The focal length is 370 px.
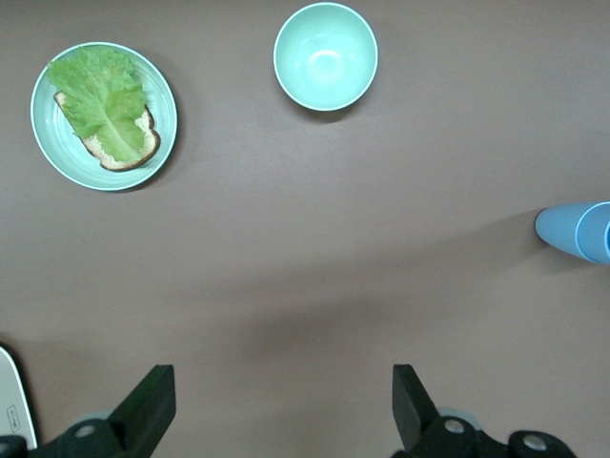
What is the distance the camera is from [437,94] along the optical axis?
530 millimetres

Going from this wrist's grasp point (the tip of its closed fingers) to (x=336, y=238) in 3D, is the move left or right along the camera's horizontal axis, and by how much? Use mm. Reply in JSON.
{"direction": "right", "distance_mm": 54}

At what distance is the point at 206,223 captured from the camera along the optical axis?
21.66 inches

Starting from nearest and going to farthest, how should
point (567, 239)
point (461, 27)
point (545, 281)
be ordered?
point (567, 239), point (461, 27), point (545, 281)

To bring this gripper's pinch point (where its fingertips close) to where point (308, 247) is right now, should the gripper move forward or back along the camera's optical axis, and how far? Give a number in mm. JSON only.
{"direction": "forward", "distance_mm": 392}

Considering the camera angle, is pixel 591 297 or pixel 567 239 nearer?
pixel 567 239

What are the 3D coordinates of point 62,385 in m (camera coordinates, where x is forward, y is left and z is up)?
(0.579, 0.389, -0.240)

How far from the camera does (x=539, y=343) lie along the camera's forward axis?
0.579m

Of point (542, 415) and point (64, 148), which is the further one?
point (542, 415)

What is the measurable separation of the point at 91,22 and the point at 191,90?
0.538 feet

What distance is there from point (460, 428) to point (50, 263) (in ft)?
2.057

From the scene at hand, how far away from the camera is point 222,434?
1.945 ft

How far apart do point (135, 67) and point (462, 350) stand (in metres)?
0.641

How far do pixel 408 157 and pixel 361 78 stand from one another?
0.430ft

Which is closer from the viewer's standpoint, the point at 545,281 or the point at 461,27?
the point at 461,27

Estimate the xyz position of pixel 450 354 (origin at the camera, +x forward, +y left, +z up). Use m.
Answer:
(0.579, -0.224, -0.191)

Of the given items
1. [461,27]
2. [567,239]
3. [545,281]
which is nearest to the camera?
[567,239]

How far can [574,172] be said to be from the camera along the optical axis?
21.54 inches

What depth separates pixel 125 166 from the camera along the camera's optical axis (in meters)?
0.511

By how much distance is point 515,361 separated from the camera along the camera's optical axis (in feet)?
1.911

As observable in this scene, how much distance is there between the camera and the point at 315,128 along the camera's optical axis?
53.5 cm

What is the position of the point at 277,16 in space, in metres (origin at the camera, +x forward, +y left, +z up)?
(0.515, 0.042, 0.304)

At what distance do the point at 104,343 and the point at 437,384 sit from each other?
20.77 inches

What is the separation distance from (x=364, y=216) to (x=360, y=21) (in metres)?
0.259

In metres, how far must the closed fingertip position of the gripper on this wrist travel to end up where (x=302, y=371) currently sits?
0.444

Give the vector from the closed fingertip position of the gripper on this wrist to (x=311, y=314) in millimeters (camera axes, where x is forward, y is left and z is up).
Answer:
(405, -15, -63)

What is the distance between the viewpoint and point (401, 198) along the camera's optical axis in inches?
21.60
